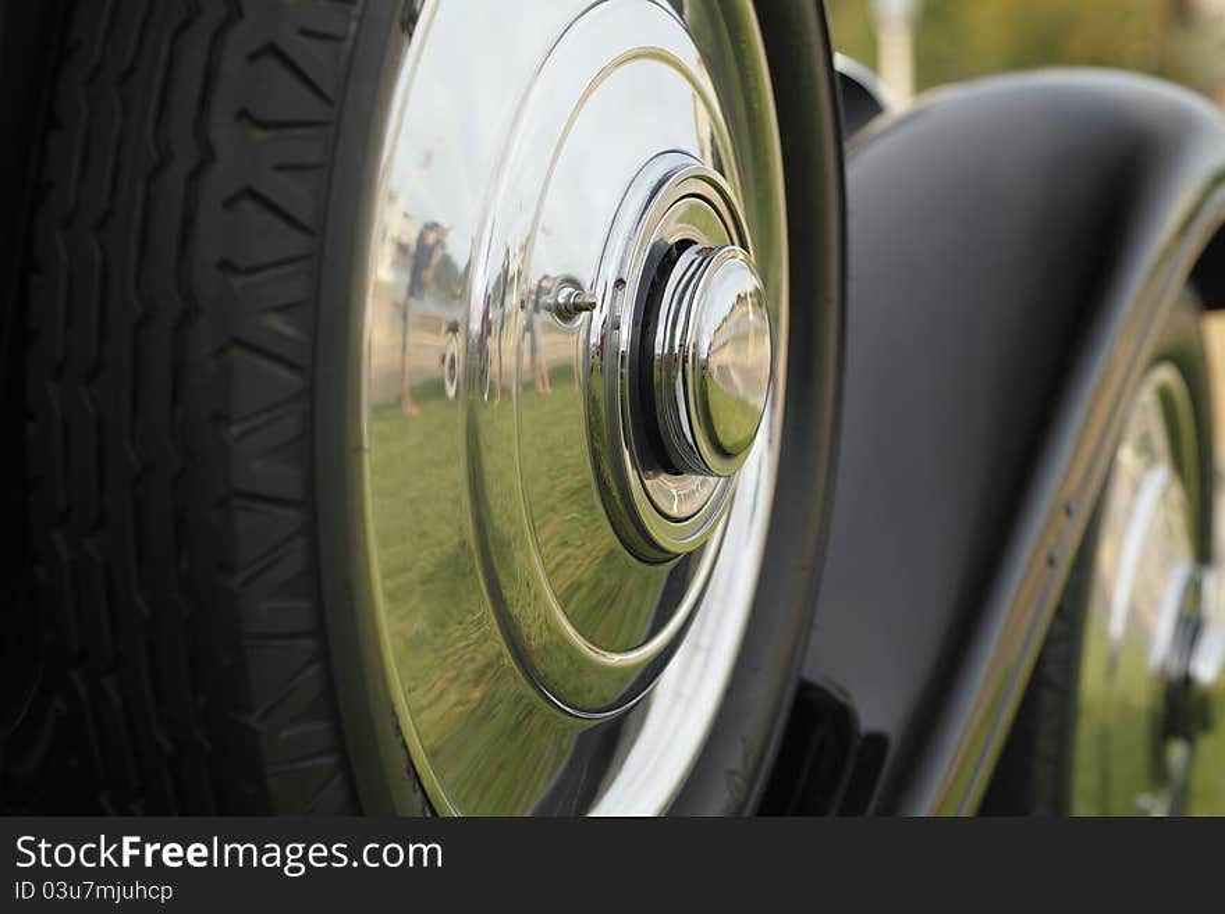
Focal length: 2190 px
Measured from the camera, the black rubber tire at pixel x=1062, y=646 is 229 cm away.
